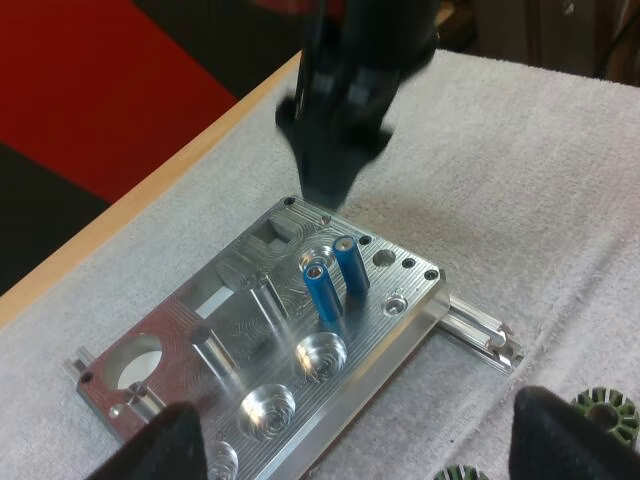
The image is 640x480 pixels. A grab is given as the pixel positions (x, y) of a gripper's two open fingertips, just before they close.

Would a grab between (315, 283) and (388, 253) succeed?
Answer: No

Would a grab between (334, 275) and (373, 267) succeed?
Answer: Yes

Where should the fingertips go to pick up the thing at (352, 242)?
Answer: [[329, 280], [378, 263]]

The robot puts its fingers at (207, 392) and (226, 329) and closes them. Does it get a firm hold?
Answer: Yes

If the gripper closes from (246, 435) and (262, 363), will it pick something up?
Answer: No

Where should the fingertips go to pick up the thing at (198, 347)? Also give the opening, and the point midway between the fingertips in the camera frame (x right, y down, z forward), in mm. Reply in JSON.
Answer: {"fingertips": [[194, 376], [240, 342]], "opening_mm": 38, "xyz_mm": [-80, 76, 427]}

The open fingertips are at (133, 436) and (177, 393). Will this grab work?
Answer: Yes

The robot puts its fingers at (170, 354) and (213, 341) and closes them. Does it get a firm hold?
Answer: No

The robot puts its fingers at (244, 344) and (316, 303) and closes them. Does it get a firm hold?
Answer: No

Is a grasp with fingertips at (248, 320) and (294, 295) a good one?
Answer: Yes

